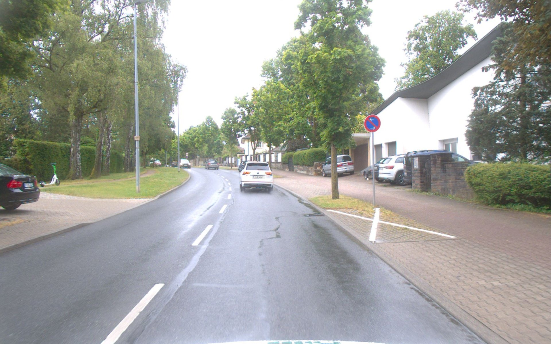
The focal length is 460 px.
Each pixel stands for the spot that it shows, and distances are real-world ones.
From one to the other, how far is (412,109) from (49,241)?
88.1ft

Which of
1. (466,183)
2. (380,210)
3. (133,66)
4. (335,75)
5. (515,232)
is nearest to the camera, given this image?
(515,232)

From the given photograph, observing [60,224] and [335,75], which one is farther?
[335,75]

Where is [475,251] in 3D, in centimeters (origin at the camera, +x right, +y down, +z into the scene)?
(330, 133, 781)

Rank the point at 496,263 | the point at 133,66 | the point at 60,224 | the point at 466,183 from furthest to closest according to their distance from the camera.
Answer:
the point at 133,66
the point at 466,183
the point at 60,224
the point at 496,263

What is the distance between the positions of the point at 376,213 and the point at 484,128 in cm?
645

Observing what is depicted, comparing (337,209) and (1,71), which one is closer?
(1,71)

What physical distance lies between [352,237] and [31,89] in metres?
22.8

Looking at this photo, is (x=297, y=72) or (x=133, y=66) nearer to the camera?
(x=297, y=72)

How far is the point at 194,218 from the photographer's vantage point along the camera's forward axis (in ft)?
42.2

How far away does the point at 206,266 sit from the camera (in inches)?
274

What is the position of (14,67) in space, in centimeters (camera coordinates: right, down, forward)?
(-635, -232, 1110)

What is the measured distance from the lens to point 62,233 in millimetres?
10131

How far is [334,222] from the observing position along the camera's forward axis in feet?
40.8

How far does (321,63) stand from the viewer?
17.4m

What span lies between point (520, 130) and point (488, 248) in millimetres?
9240

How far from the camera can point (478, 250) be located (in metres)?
7.91

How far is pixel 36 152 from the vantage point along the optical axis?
29.9 metres

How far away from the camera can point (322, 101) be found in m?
18.5

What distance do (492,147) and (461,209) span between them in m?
4.46

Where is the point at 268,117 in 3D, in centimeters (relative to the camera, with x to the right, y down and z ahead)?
(-112, -470, 4402)

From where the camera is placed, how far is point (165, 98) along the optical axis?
34396 millimetres

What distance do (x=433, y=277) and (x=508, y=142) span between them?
11996 mm
